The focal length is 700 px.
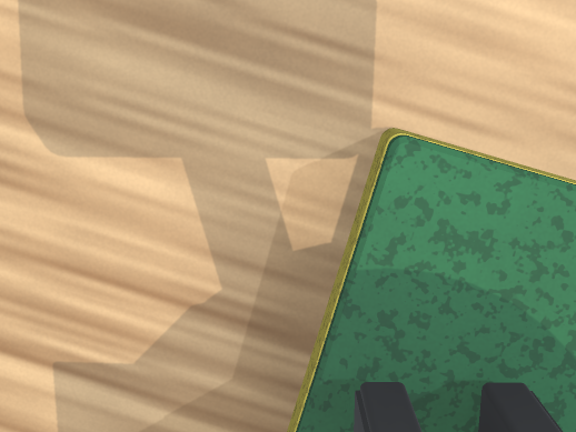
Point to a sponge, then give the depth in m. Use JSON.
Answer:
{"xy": [466, 311], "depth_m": 0.129}

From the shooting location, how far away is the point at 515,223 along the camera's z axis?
0.125 metres

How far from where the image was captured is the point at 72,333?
0.529 feet

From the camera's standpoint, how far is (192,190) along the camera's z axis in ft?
0.502

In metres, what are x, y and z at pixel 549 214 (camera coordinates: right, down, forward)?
(0.047, 0.000, 0.125)

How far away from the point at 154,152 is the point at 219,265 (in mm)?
29

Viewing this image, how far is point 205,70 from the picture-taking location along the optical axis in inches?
5.82

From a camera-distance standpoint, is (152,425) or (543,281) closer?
(543,281)

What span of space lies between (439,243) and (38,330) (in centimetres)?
9.5

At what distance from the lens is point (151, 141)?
15.1cm

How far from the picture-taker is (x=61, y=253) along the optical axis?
15.8cm

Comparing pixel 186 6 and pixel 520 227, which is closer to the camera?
pixel 520 227

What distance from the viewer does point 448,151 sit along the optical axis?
12.4cm

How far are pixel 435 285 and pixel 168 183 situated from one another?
0.062 metres

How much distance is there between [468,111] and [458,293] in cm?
4.1

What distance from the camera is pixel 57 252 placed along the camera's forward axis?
0.158 m

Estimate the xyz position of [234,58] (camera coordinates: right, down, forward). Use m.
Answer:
(-0.011, -0.033, 0.147)
